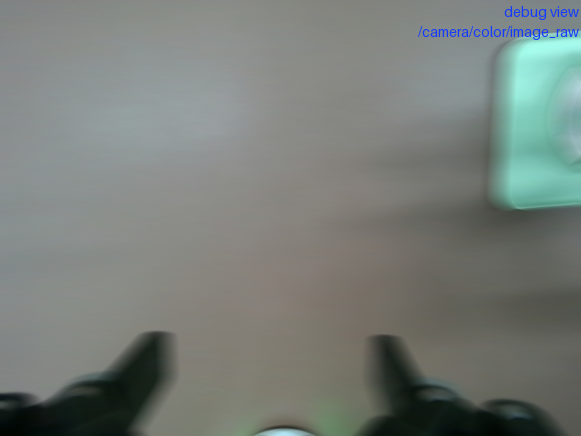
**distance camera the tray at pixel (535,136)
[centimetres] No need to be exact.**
approximately 56cm

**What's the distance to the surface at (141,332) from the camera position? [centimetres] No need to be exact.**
approximately 66cm

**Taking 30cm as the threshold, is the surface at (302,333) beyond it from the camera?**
yes

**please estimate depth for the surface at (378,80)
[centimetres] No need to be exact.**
approximately 55cm

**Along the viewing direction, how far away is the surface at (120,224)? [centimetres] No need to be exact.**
approximately 61cm

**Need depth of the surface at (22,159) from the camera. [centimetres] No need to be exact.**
approximately 58cm

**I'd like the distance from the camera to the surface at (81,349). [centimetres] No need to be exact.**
approximately 67cm

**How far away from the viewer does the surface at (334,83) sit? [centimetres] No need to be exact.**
approximately 55cm

